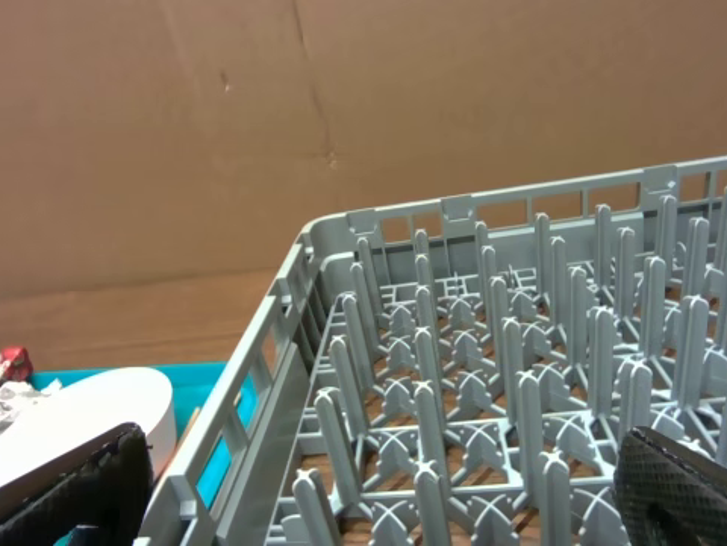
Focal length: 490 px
Query: How far off is the spot at pixel [533, 302] from whoever took this picture in cm? Number only.
Result: 44.1
Query: Estimate the camera's range to the spot at pixel [483, 352]. In cm, please. Number only.
Result: 40.8
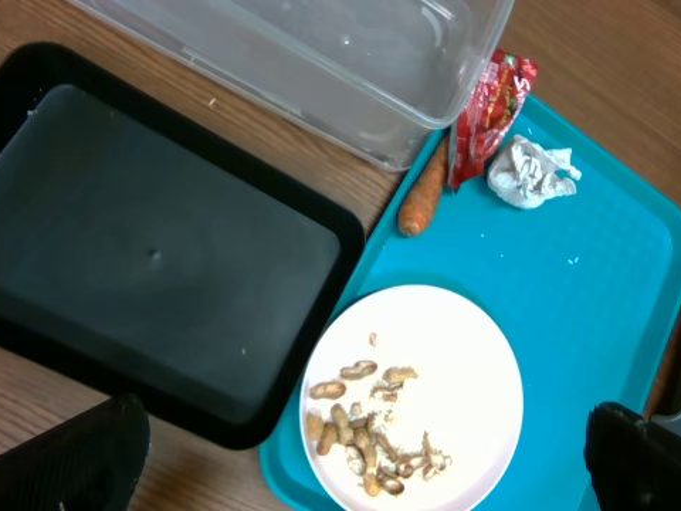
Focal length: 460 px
Query: How far off is the spot at pixel [4, 420] from whoever took this picture in cm? Number only.
Result: 31.7
Query: Estimate the camera's range to the spot at pixel [231, 146]. In cm, please. Number only.
Result: 35.9
